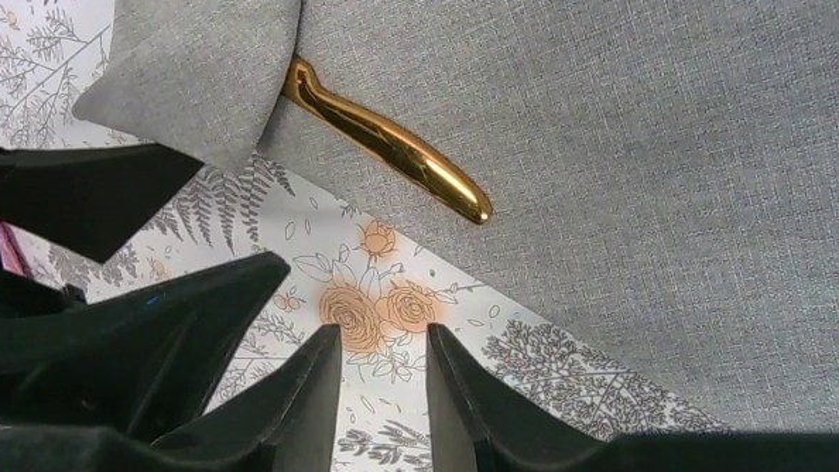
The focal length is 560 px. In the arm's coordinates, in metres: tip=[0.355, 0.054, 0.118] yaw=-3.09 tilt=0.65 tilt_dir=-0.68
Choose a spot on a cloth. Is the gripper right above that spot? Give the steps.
Cloth: pixel (630, 75)
Where the gripper would land: (507, 217)
Error right in the image: about 0.038 m
Error up in the image: about 0.058 m
Image right, in the arm's axes = (cos(yaw), sin(yaw)) = (cos(-3.09), sin(-3.09)) = (-0.999, -0.052)
Image up, in the arm's axes = (-sin(yaw), cos(yaw)) = (0.052, -0.999)
Move = error right * image right + error up * image up = 0.038 * (-0.999, -0.052) + 0.058 * (0.052, -0.999) = (-0.035, -0.060) m
Target = tip + move = (0.355, 0.054) + (-0.035, -0.060) = (0.320, -0.006) m
Distance to move = sqrt((-0.035)^2 + (-0.060)^2) = 0.069 m
Lined up (within 0.02 m)? 0.069 >= 0.02, so no
